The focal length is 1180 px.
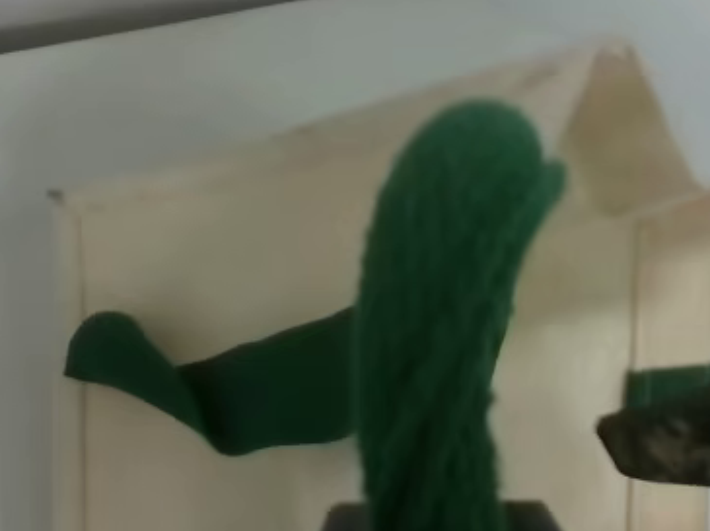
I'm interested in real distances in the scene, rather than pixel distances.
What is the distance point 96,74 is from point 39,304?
103 millimetres

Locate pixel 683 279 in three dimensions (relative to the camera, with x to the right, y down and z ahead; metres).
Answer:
(0.144, 0.006, 0.510)

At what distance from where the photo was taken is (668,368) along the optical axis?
0.49 m

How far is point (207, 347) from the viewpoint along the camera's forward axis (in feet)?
1.55

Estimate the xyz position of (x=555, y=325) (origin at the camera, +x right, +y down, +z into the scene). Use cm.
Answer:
(8.3, 2.5, 48.4)

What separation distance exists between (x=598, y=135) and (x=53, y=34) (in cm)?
24.9

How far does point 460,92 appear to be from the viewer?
526mm

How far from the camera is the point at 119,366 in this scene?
452 mm

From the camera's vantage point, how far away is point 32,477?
46.4 cm

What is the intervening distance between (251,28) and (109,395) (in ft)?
0.58

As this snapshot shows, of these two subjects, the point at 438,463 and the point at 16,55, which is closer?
the point at 438,463

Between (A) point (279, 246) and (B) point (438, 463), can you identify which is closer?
(B) point (438, 463)

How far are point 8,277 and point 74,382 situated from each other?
5.4 cm

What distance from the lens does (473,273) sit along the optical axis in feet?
0.33

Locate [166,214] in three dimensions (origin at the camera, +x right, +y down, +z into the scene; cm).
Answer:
(-7.7, -2.1, 49.0)

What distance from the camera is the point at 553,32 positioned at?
0.54m

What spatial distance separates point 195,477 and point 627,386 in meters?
0.18

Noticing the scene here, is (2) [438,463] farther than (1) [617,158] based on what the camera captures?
No

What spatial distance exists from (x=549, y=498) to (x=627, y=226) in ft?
0.41

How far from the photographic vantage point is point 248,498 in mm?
452

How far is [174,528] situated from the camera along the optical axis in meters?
0.45
